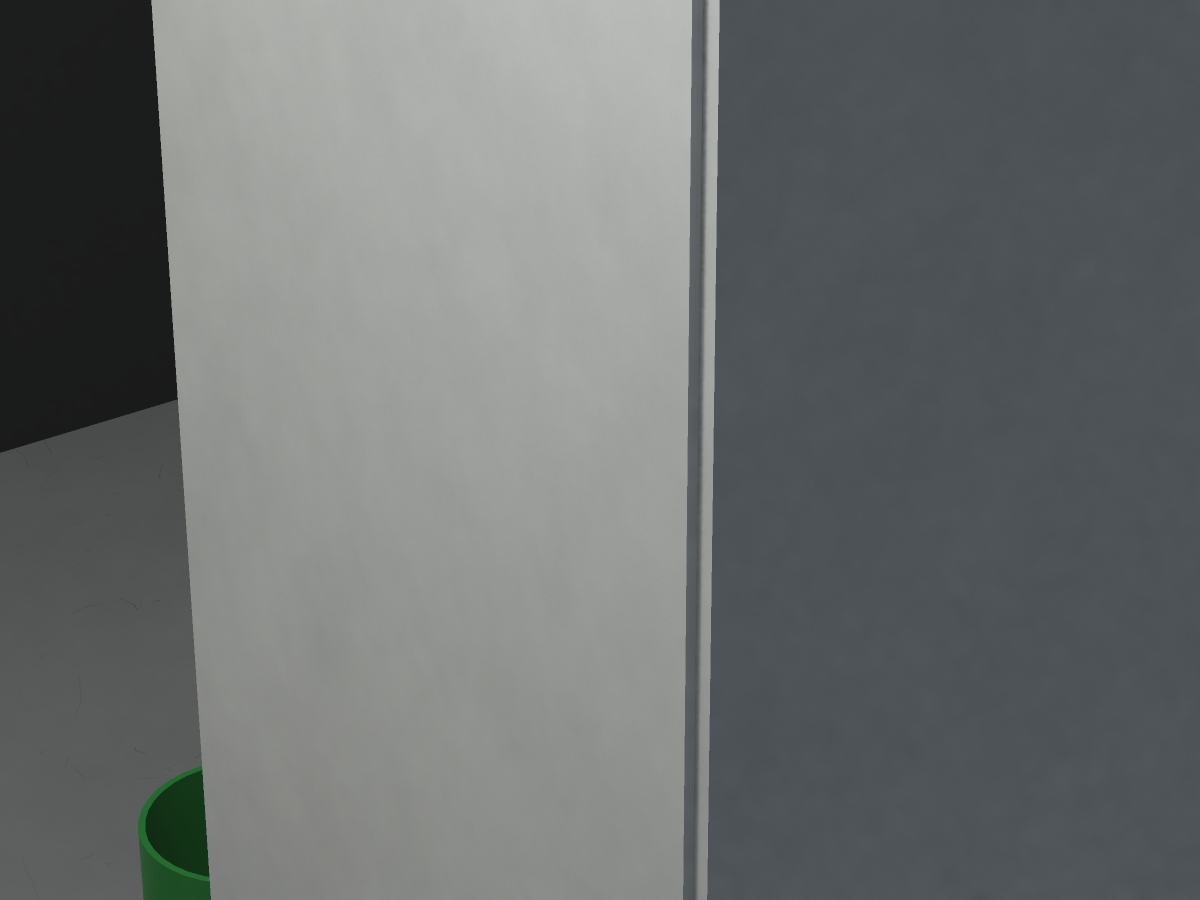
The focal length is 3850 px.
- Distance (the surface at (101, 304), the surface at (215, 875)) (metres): 0.62
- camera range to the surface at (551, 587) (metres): 1.17
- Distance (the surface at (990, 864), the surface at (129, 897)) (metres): 0.62
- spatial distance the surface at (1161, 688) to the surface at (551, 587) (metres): 0.20
